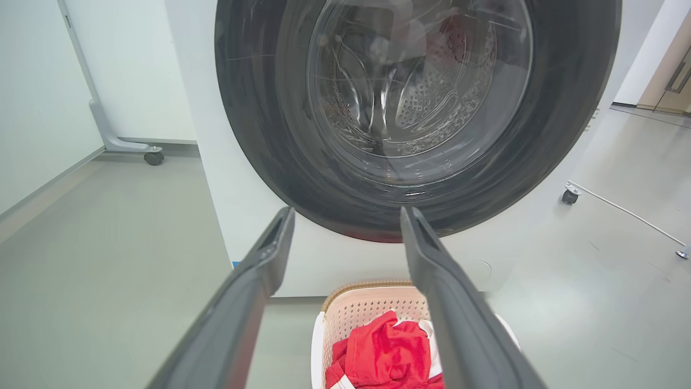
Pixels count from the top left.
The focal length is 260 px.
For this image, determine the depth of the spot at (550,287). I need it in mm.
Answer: Roughly 708 mm from the viewpoint.
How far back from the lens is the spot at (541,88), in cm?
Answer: It's roughly 35.1 cm from the lens.
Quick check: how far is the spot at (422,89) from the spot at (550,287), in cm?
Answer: roughly 67.2 cm
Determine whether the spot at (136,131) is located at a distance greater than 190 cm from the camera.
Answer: nope
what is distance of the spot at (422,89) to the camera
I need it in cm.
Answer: The depth is 39.0 cm.
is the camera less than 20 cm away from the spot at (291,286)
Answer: nope
